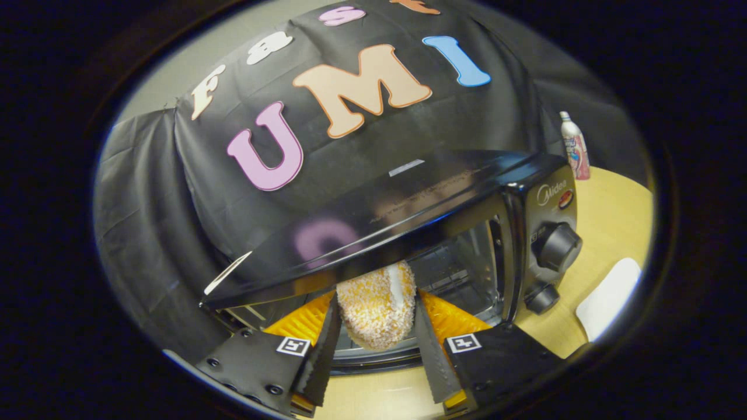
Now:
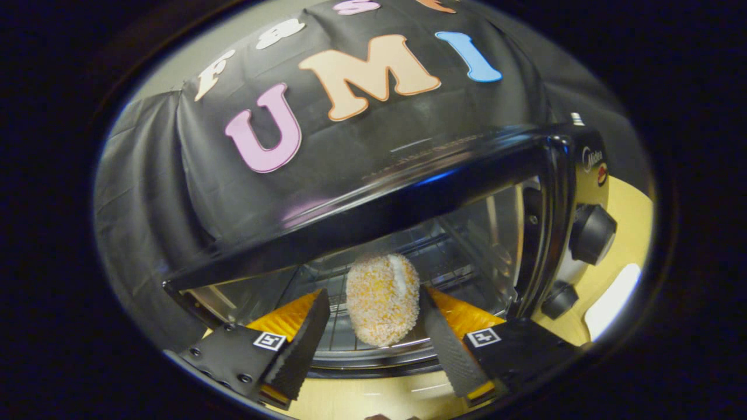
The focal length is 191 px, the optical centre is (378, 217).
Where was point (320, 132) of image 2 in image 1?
[320, 149]
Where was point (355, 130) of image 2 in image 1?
[354, 145]
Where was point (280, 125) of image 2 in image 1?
[281, 144]
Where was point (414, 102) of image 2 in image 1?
[408, 113]
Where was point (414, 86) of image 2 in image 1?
[407, 97]
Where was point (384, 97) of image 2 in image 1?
[379, 111]
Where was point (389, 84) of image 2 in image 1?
[382, 98]
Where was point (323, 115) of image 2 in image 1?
[322, 133]
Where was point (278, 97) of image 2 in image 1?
[276, 116]
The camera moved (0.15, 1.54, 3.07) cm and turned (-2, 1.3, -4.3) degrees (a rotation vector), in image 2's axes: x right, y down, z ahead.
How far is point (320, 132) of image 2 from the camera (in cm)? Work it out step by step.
Match in image 1: (320, 149)
Lens distortion: too large to triangulate
Depth ≈ 48.4 cm
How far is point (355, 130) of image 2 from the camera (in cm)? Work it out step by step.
Match in image 1: (354, 145)
Lens distortion: too large to triangulate
Depth ≈ 48.1 cm
